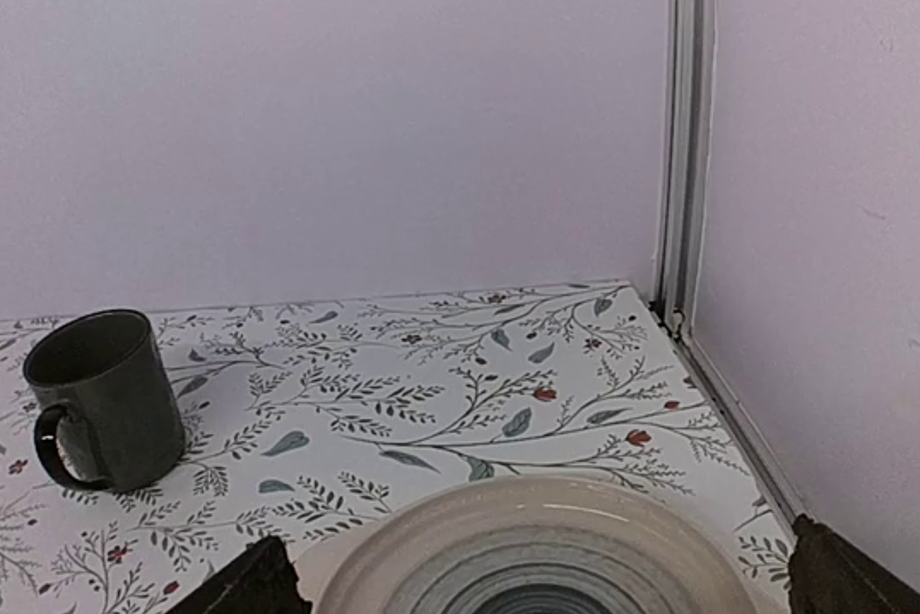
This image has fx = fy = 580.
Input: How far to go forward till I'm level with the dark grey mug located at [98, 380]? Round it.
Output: 14 cm.
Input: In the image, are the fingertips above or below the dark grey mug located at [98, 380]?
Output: Below.
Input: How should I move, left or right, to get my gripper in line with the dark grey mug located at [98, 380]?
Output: Left.
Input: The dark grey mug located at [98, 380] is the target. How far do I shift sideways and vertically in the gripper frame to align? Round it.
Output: 24 cm left / 7 cm down.
